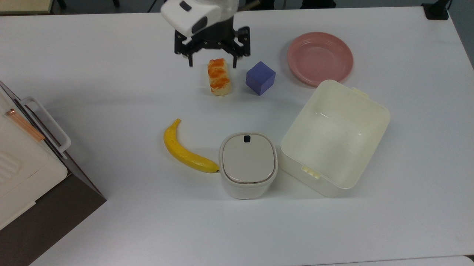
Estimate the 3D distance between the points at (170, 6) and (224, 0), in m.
0.09
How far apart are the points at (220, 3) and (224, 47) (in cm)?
13.8
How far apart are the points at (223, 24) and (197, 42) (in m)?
0.09
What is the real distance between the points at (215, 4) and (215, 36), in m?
0.08
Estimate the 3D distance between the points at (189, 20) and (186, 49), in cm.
16.0
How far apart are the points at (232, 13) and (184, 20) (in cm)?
8.6
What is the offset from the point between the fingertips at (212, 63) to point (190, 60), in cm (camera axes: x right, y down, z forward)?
-4.3, -0.2, -2.7
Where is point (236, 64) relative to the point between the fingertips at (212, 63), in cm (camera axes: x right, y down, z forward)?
5.1, 0.3, -1.0
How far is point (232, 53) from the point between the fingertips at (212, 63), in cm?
6.8
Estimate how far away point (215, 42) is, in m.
0.64
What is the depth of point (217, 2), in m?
0.50
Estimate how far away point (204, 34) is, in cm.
57.9
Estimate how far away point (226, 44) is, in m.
0.64
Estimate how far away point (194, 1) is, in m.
0.51
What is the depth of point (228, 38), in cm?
62.6
